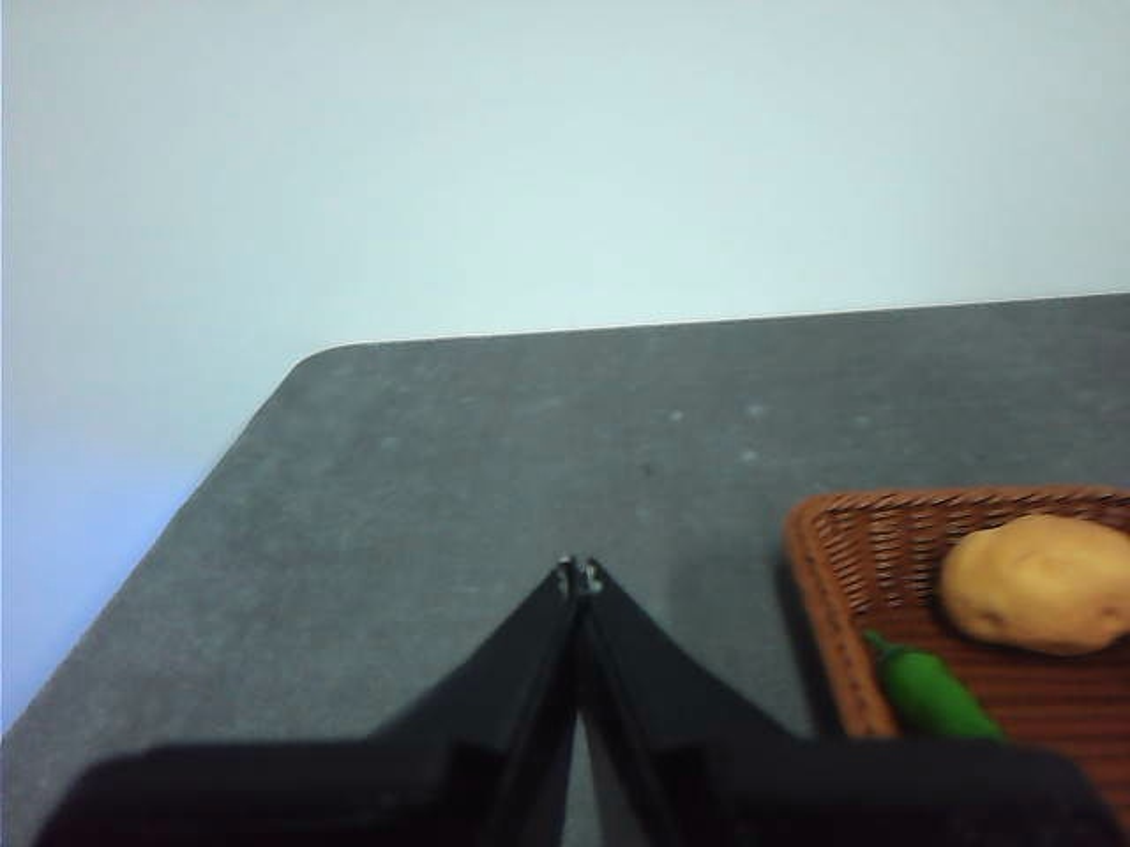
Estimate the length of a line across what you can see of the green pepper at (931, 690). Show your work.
True span ≈ 3.1 cm
Edges: (901, 721), (952, 670)
Apparent span = sqrt((952 - 901)^2 + (721 - 670)^2) = 72 px
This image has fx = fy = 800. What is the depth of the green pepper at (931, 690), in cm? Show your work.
Distance = focal length * true span / apparent span = 800 * 3.1 / 72 = 34.4 cm
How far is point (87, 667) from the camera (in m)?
0.448
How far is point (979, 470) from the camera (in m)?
0.552
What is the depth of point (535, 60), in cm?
69.6
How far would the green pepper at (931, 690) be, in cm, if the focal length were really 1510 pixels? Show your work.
Distance = focal length * true span / apparent span = 1510 * 3.1 / 72 = 65.0 cm
